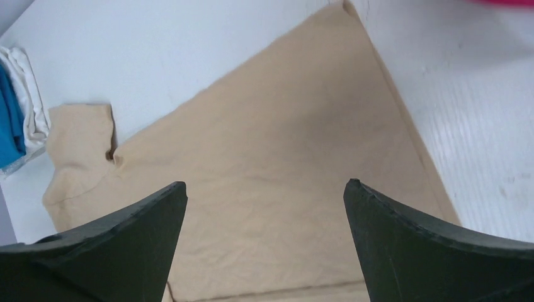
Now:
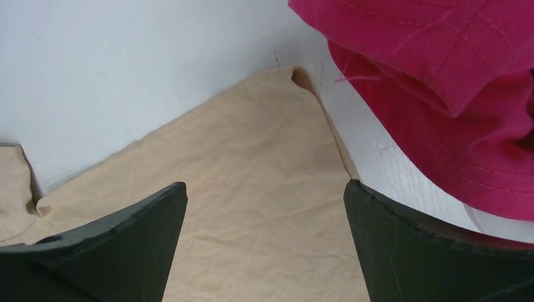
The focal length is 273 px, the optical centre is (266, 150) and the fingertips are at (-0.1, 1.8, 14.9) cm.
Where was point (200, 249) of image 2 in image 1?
[248, 190]
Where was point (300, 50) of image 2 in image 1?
out of view
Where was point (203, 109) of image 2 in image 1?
[266, 53]
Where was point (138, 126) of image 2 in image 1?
[207, 76]
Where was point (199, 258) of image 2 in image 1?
[246, 200]
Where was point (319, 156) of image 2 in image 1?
[367, 83]
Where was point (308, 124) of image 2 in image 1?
[356, 55]
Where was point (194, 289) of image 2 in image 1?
[238, 236]
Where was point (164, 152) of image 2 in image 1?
[226, 96]
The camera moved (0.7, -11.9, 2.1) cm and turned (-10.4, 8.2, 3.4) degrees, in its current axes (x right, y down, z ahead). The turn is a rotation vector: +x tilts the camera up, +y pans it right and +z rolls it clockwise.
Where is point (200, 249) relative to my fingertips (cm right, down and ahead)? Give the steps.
Match in image 1: (248, 190)
Lens distortion: small
With the camera's turn undone = (248, 190) rotated by (10.4, -8.2, -3.4) degrees = (209, 143)
Shift in y = 143 - 249 = -106 px
Pixels from centre = 143 - 150 = -7 px
Depth = (focal length × move down - pixels from centre × move ahead) / shift = (273 × (-11.9) - (-7) × 2.1) / (-106) = (-3248.7 - (-14.7)) / (-106) = -3234 / (-106) = 30.5 cm
Right of the camera = (x - centre x) × depth / focal length = (200 - 266) × 30.5 / 273 = -7.4 cm
Down from the camera = (y - centre y) × depth / focal length = (249 - 150) × 30.5 / 273 = 11.1 cm
Offset = (right, down, depth) - fingertips = (-7.4, 11.1, 30.5) - (-0.1, 1.8, 14.9) = (-7.3, 9.3, 15.6) cm
Would the fingertips close on that exact spot? no
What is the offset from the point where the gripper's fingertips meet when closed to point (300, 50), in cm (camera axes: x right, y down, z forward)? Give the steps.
Match in image 1: out of view, so can't triangulate
Depth ≈ 21.0 cm
Right of the camera = (x - centre x) × depth / focal length = (300 - 266) × 21.0 / 273 = 2.6 cm
Down from the camera = (y - centre y) × depth / focal length = (50 - 150) × 21.0 / 273 = -7.7 cm
Offset = (right, down, depth) - fingertips = (2.6, -7.7, 21.0) - (-0.1, 1.8, 14.9) = (2.7, -9.5, 6.1) cm
Would the fingertips close on that exact spot? no
